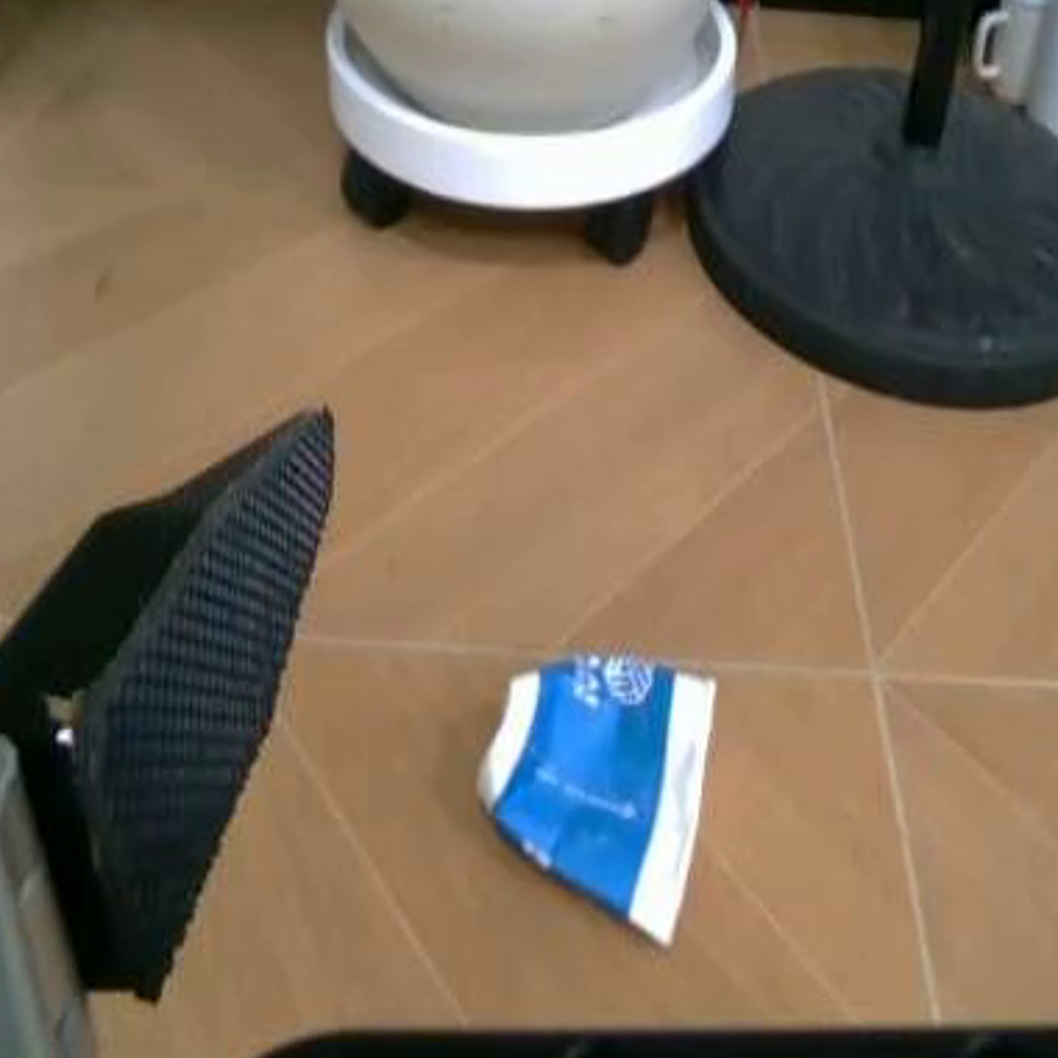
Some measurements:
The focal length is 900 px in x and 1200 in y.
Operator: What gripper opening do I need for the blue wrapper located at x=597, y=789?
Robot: 11.1 cm.
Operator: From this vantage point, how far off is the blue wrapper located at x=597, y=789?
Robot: 46.6 cm.
